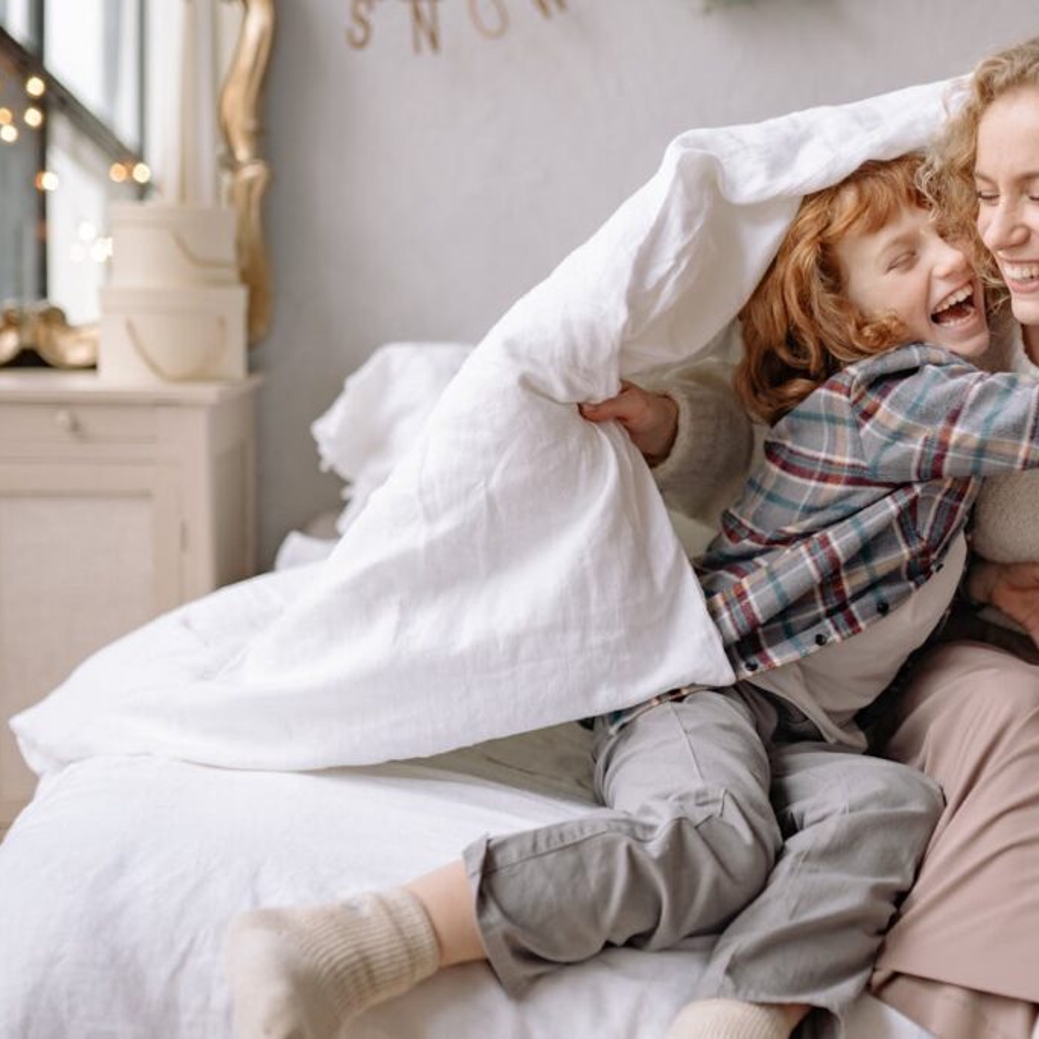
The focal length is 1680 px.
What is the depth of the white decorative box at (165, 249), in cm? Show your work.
Endpoints: (111, 244), (236, 244)
Actual size ≈ 20.5 cm
Apparent size = 236 − 111 = 125 px
Depth = focal length × actual size / apparent size = 1680 × 20.5 / 125 = 275.5 cm
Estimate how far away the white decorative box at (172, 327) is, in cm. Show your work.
Endpoints: (98, 336), (246, 332)
Actual size ≈ 24.3 cm
Apparent size = √((246 − 98)² + (336 − 332)²) = 148 px
Depth = focal length × actual size / apparent size = 1680 × 24.3 / 148 = 275.8 cm
